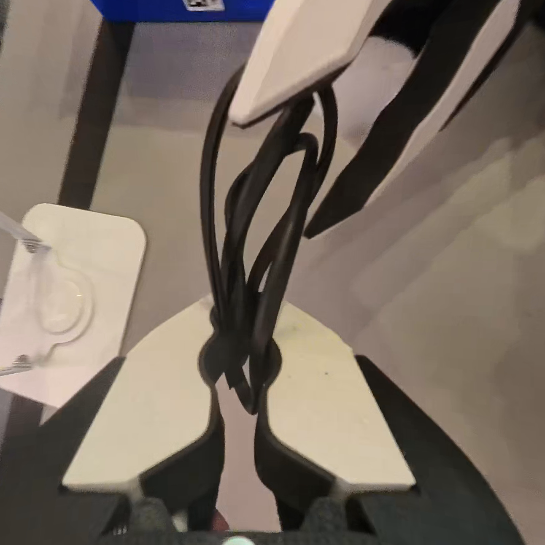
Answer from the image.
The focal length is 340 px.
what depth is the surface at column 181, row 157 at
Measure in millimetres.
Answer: The depth is 391 mm.
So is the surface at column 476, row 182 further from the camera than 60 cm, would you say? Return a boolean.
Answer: False
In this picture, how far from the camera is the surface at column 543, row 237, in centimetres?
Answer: Estimated at 33 cm.
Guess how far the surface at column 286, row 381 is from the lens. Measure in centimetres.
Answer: It's about 8 cm away.
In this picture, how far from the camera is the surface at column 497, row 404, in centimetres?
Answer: Estimated at 30 cm.
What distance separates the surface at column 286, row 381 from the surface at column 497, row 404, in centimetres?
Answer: approx 30 cm
